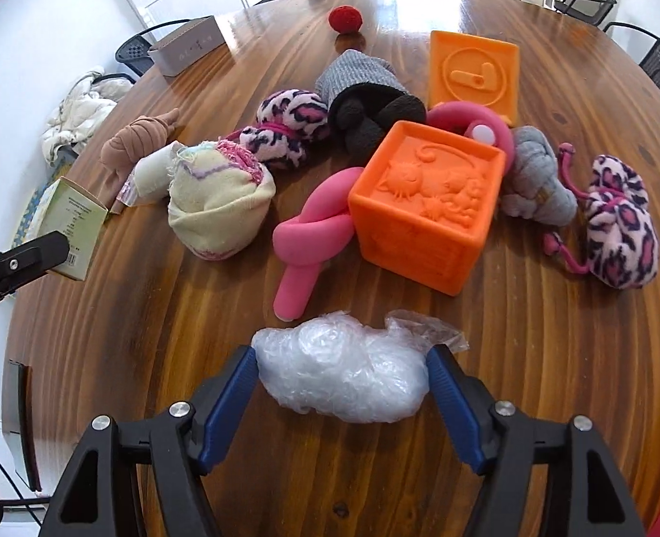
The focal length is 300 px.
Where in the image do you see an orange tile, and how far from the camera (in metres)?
(474, 73), 0.126 metres

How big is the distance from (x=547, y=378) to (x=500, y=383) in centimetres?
2.8

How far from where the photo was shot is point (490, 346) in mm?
123

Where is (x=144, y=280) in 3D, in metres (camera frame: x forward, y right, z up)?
(0.185, -0.135, -0.008)

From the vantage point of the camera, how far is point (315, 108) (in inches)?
6.67

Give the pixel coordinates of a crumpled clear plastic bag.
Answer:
[342, 372]

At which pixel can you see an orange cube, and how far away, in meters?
(424, 204), 0.103 meters

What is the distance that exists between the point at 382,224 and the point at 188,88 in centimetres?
35.8

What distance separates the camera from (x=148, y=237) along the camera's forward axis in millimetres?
202

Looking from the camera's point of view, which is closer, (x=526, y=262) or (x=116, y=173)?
(x=526, y=262)

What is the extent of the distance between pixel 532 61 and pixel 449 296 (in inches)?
11.90

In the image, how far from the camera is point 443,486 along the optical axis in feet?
0.334

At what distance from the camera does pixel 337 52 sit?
258mm

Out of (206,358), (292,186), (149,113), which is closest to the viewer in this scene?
(206,358)

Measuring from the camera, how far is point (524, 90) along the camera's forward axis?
187 mm

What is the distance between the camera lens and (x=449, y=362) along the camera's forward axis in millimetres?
95

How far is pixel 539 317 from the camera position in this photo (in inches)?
4.79

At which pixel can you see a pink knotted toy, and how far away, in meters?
(318, 233), 0.121 meters

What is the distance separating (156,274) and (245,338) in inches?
3.59

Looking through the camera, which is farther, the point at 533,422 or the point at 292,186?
the point at 292,186

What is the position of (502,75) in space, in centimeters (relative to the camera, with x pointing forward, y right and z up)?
(12.0, 9.6, 11.0)
